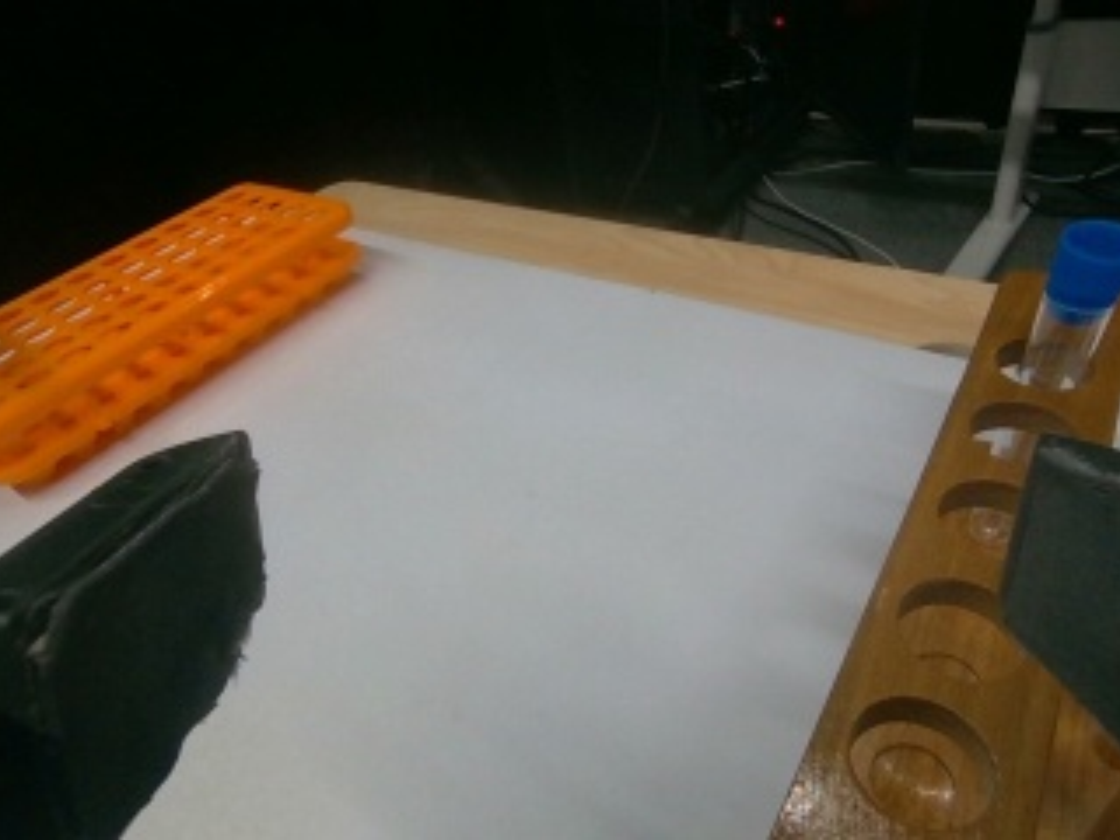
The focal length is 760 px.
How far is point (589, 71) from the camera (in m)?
1.498
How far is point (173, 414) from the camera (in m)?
0.408
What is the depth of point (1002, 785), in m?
0.122
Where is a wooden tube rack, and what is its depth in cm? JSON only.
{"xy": [957, 750], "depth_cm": 13.0}
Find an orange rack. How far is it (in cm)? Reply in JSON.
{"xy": [92, 351], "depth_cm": 38.0}
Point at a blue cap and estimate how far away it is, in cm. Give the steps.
Pixel: (1100, 253)
Edges: (1079, 314), (1113, 222)
Apparent size = √((1113 − 1079)² + (314 − 222)²) = 98 px
Physical size ≈ 2.1 cm
Distance from the camera = focal length × physical size ÷ apparent size = 760 × 2.1 ÷ 98 = 16.3 cm
